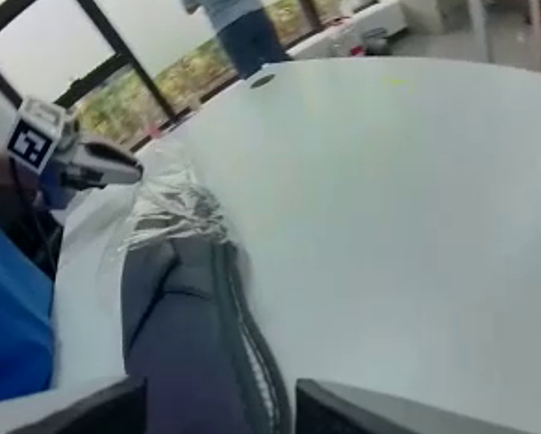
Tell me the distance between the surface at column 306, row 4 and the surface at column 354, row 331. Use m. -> ~3.04 meters
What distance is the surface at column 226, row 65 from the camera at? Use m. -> ~2.33 meters
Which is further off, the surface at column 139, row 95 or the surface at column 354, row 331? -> the surface at column 139, row 95
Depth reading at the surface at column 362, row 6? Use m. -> ~2.67 meters
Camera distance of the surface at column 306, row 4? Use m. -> ~2.37 meters
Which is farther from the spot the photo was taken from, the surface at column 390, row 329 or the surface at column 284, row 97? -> the surface at column 284, row 97
